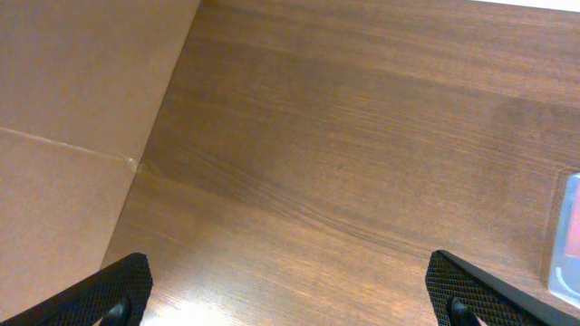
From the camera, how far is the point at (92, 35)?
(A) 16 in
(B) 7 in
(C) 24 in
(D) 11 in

A

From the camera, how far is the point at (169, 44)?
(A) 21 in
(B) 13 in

A

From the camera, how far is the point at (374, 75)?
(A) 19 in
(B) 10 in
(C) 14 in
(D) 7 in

A

